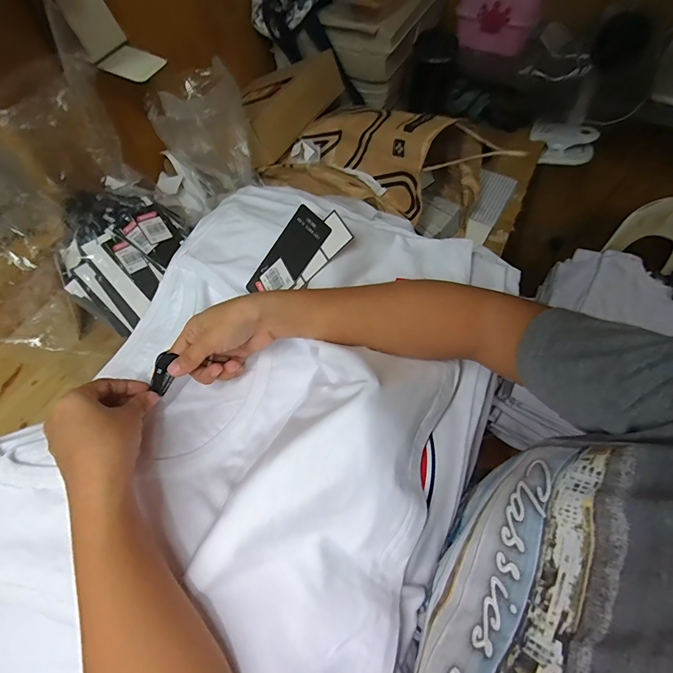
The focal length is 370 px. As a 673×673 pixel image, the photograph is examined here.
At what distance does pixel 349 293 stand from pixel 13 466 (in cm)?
30.1

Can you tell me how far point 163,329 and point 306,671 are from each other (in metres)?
0.321

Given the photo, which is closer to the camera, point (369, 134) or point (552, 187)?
point (369, 134)

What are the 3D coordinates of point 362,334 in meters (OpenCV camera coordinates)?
(0.024, -0.002, 0.335)

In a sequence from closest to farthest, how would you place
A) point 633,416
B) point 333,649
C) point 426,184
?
point 633,416 < point 333,649 < point 426,184

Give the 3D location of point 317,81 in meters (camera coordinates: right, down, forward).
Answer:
(-0.034, -0.471, 0.689)

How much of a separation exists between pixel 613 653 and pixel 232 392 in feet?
1.038

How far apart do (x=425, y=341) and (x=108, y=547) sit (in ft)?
0.888

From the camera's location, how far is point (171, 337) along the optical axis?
388mm

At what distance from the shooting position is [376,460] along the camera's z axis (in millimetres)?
286

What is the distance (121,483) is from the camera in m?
0.242

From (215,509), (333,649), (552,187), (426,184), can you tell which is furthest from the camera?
(552,187)

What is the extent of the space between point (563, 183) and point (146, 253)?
39.22 inches

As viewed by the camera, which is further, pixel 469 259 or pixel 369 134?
pixel 369 134

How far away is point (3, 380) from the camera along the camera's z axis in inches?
20.36

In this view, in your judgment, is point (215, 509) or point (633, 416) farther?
point (215, 509)

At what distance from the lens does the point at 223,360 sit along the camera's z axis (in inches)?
14.57

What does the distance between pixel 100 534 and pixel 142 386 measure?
0.136m

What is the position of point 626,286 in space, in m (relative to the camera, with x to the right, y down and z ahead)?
(0.683, -0.118, 0.877)

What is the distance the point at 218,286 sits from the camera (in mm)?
403

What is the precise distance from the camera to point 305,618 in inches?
10.25

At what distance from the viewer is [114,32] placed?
1.555ft

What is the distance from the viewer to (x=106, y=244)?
1.608 ft
